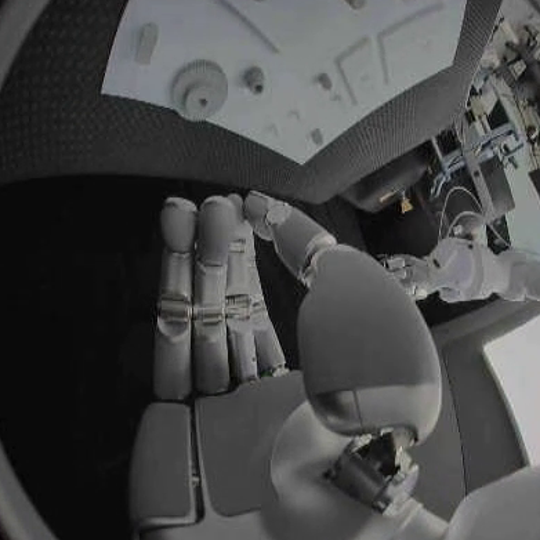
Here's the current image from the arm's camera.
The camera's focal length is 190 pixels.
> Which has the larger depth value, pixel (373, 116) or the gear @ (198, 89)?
Pixel (373, 116), by depth.
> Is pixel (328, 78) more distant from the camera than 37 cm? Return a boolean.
false
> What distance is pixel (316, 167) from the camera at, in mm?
451 mm or so.
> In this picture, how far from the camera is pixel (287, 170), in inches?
Around 16.2 in.
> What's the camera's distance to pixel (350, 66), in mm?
172 mm or so.
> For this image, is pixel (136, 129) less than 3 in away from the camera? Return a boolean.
false
